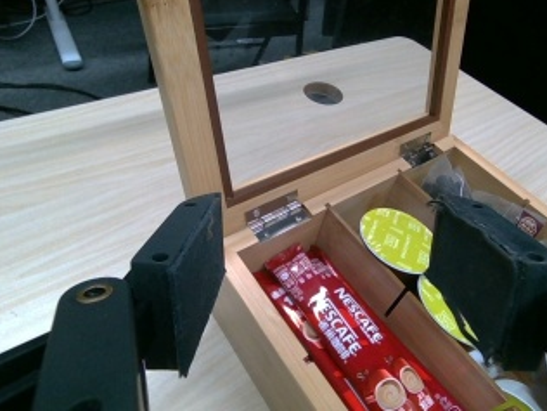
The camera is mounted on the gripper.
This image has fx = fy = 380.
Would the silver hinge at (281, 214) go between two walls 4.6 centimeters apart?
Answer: yes
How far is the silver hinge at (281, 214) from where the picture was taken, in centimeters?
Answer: 22.9 centimeters
